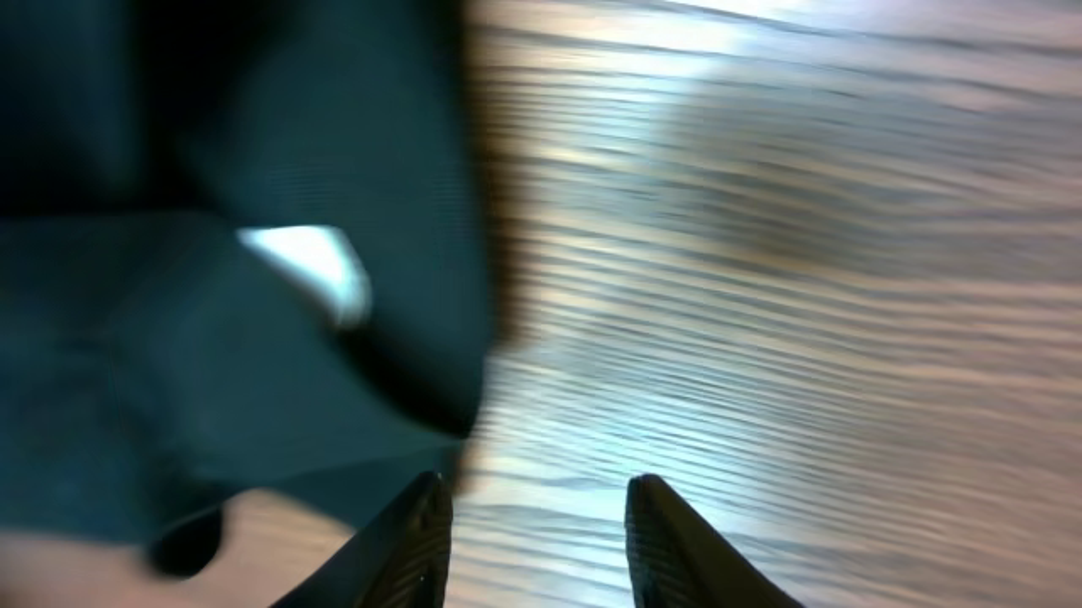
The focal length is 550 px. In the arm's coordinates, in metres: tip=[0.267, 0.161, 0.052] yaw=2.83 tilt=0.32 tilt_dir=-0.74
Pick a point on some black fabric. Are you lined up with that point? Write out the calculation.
Black fabric: at (208, 117)
Where the gripper would land: (601, 364)
Error right in the image ≈ -0.114 m
Error up in the image ≈ 0.065 m
Image right, in the arm's axes = (cos(yaw), sin(yaw)) = (cos(2.83), sin(2.83)) = (-0.952, 0.307)
Image up, in the arm's axes = (-sin(yaw), cos(yaw)) = (-0.307, -0.952)
Move = error right * image right + error up * image up = -0.114 * (-0.952, 0.307) + 0.065 * (-0.307, -0.952) = (0.089, -0.097) m
Target = tip + move = (0.267, 0.161) + (0.089, -0.097) = (0.356, 0.064) m
Length of the move = sqrt(0.089^2 + (-0.097)^2) = 0.132 m
Lined up (within 0.02 m)? 0.132 >= 0.02, so no
